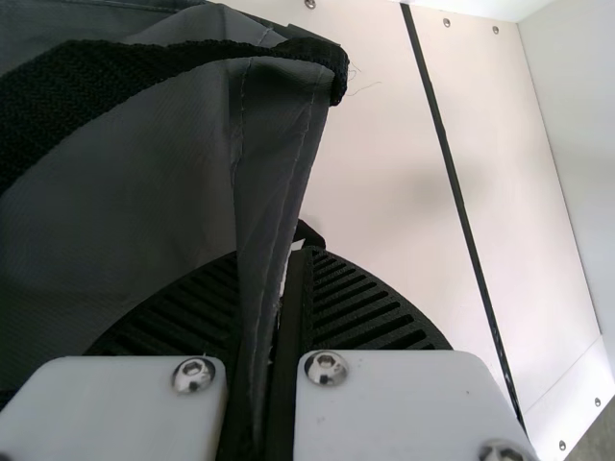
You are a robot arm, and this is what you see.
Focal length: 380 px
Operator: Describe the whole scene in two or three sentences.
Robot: Dark grey stitched fabric with a black woven strap fills the left side and runs down between two white gripper fingers fastened with shiny bolts. Behind the fingers is a round, black, ridged part. On the right is a pale surface with screws along its edges and a thin black line running across it.
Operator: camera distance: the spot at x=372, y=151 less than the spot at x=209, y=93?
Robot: nope
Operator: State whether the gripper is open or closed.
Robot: The gripper is nearly closed, with fabric between its fingers.
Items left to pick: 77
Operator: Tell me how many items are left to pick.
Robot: 77 items
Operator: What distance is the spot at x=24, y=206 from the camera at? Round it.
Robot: 22 cm
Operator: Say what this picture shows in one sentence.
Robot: A gripper with white, bolted fingers is at a piece of dark grey fabric with a black woven strap, above a pale panelled surface.
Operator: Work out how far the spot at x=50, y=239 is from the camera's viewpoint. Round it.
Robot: 22 cm
